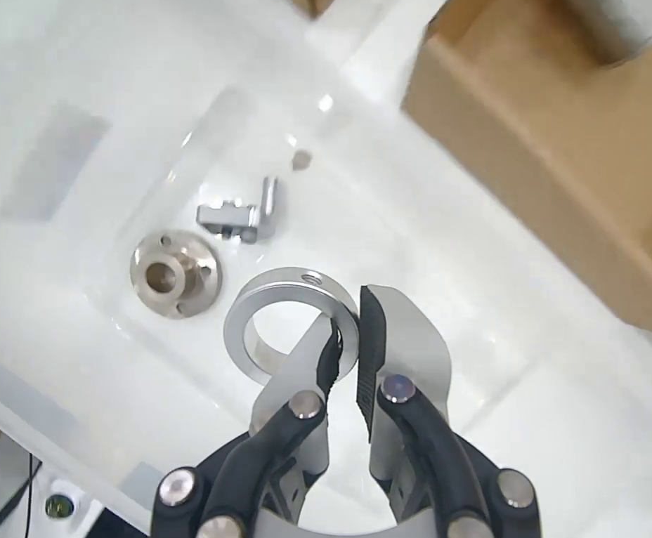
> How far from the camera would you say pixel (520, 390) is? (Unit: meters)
0.225 m
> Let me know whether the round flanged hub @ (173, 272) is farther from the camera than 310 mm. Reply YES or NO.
NO
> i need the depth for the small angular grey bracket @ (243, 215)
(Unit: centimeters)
21.3 cm
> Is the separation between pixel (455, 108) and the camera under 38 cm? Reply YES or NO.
YES
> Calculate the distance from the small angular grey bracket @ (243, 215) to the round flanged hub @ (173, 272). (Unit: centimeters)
5.5 cm
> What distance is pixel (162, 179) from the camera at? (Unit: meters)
0.225 m
